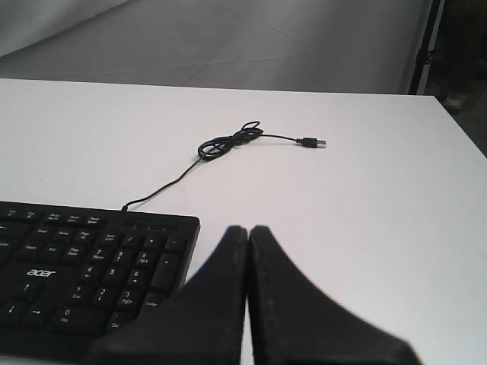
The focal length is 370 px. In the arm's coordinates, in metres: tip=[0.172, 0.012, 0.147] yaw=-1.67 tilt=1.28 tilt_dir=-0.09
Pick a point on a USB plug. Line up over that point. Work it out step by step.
USB plug: at (312, 142)
Spot straight below the gripper: below the image
Gap right in the image: about 0.099 m
Gap up in the image: about 0.366 m
Image right, in the arm's axes = (cos(yaw), sin(yaw)) = (cos(-1.67), sin(-1.67)) = (-0.099, -0.995)
Image up, in the arm's axes = (-sin(yaw), cos(yaw)) = (0.995, -0.099)
Move = gap right * image right + gap up * image up = 0.099 * (-0.099, -0.995) + 0.366 * (0.995, -0.099) = (0.354, -0.135) m
Goal = tip + move = (0.172, 0.012) + (0.354, -0.135) = (0.526, -0.123) m
Length of the move = sqrt(0.354^2 + (-0.135)^2) = 0.379 m
Lined up to begin with (within 0.02 m)? 0.379 >= 0.02, so no
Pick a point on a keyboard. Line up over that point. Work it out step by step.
Keyboard: at (84, 267)
Spot straight below the gripper: below the image
Gap right in the image: about -0.126 m
Gap up in the image: about 0.118 m
Image right, in the arm's axes = (cos(yaw), sin(yaw)) = (cos(-1.67), sin(-1.67)) = (-0.099, -0.995)
Image up, in the arm's axes = (-sin(yaw), cos(yaw)) = (0.995, -0.099)
Move = gap right * image right + gap up * image up = -0.126 * (-0.099, -0.995) + 0.118 * (0.995, -0.099) = (0.130, 0.114) m
Goal = tip + move = (0.172, 0.012) + (0.130, 0.114) = (0.302, 0.126) m
Length of the move = sqrt(0.130^2 + 0.114^2) = 0.173 m
Lined up to begin with (within 0.02 m)? 0.173 >= 0.02, so no
